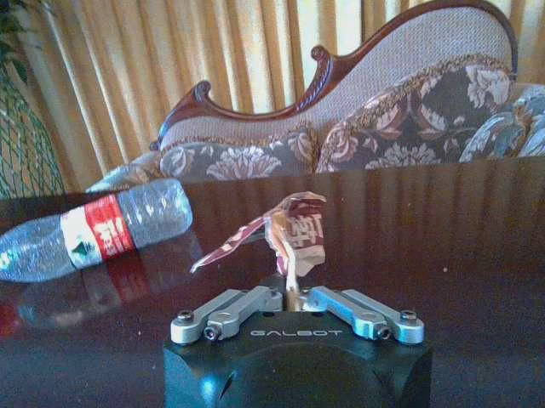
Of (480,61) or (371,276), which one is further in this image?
(480,61)

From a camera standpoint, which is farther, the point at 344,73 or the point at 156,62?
the point at 156,62

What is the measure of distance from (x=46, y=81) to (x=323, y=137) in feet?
6.387

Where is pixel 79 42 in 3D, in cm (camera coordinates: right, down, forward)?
(-119.9, -103.4, 208.9)

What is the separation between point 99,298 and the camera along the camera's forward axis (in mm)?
280

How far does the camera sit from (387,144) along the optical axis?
4.199 ft

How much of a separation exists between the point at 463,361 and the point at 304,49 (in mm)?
2031

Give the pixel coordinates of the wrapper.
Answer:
(291,232)

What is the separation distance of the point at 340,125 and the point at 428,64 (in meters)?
0.441

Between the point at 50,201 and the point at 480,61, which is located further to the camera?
the point at 480,61

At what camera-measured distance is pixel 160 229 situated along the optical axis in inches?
12.88

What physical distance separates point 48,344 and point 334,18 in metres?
2.058

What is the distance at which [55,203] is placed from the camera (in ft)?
1.695

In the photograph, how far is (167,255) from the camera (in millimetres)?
329

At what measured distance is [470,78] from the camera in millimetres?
1182

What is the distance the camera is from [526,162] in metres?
0.408

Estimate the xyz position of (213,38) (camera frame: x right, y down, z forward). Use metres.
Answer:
(-0.334, -0.998, 1.983)

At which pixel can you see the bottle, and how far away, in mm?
[96,232], 302 mm

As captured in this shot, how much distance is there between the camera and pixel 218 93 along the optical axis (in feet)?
6.909
